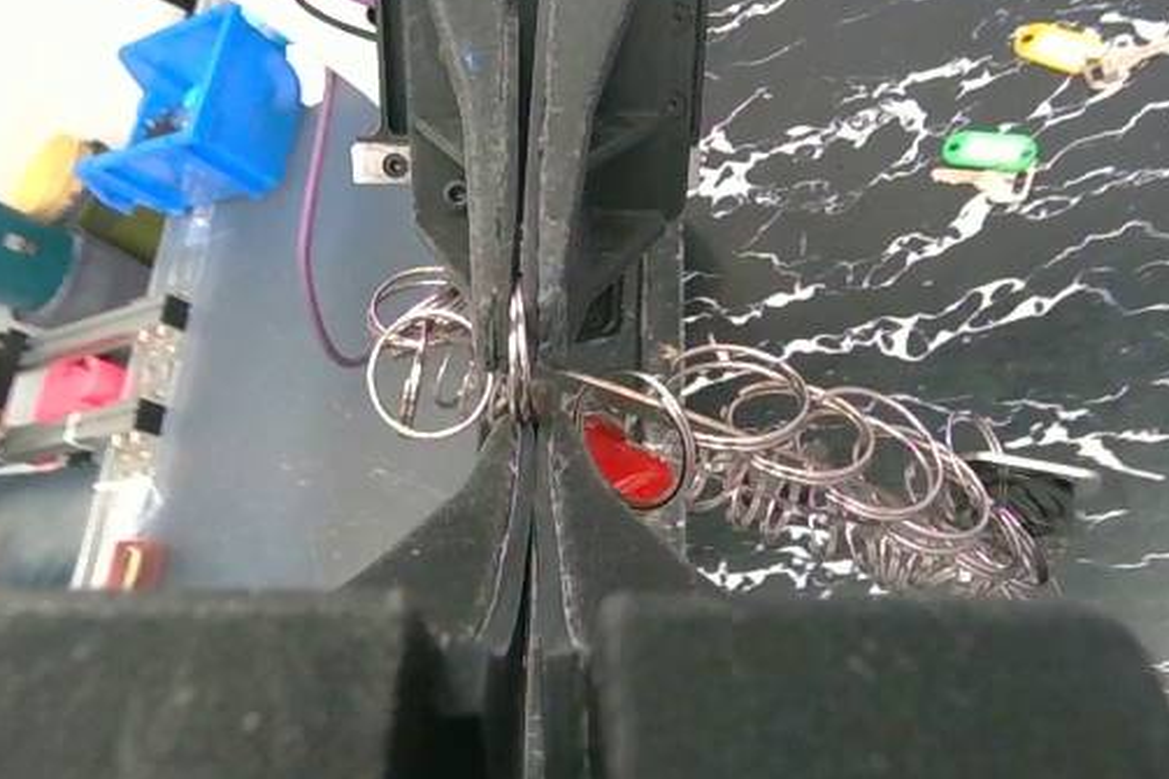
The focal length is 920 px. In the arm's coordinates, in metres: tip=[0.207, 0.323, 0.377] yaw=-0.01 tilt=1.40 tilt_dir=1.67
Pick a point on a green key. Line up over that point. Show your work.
Green key: pixel (1007, 152)
Where the gripper would land: (959, 676)
Offset right in the image ≈ 0.079 m
Offset up in the image ≈ 0.262 m
Image right, in the arm's axes = (cos(yaw), sin(yaw)) = (cos(-0.01), sin(-0.01)) = (1.000, -0.010)
Image up, in the arm's axes = (-sin(yaw), cos(yaw)) = (0.010, 1.000)
Move = offset right × image right + offset up × image up = 0.079 × (1.000, -0.010) + 0.262 × (0.010, 1.000) = (0.082, 0.261) m
Target = tip + move = (0.207, 0.323) + (0.082, 0.261) = (0.289, 0.584) m
Distance to move = √(0.082² + 0.261²) = 0.274 m
Already lined up (within 0.02 m)? 0.274 ≥ 0.02, so no
